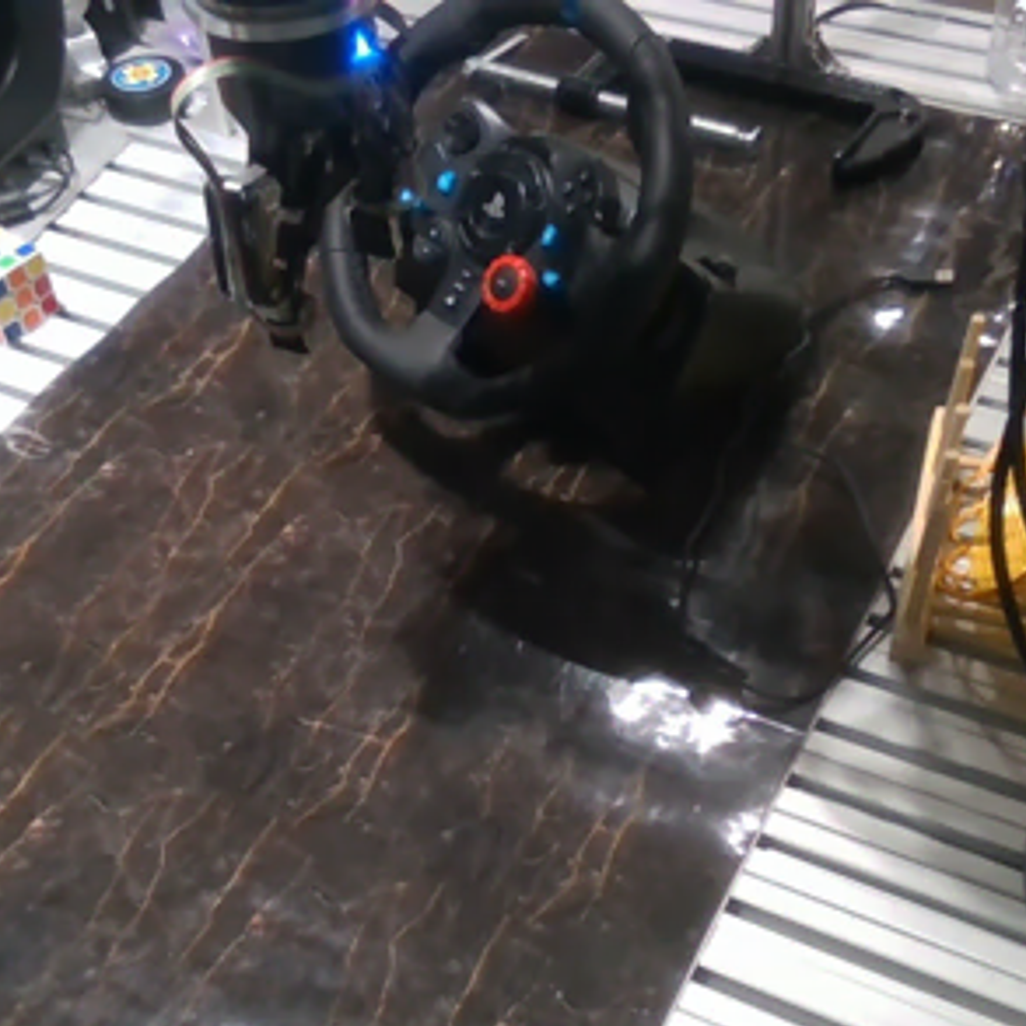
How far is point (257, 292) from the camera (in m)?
0.744
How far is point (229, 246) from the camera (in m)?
0.735
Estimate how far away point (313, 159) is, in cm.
74.8
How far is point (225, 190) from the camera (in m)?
0.717
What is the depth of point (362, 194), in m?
0.832
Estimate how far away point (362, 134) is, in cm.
76.8
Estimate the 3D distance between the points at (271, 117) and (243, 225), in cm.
4.9
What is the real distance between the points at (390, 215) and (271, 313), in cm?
9.9
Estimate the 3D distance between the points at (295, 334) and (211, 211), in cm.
8.3
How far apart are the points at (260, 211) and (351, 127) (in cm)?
7.3
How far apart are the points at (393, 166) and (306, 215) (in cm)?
8.7
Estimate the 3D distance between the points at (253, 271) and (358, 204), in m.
0.122
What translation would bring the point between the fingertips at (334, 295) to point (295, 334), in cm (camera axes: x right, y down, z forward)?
-1.4, 2.7, -4.0
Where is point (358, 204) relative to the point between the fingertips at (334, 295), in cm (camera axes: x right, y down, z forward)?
1.2, -4.9, 0.8
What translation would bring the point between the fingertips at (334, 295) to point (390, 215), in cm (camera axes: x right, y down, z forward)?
2.9, -4.3, 0.4
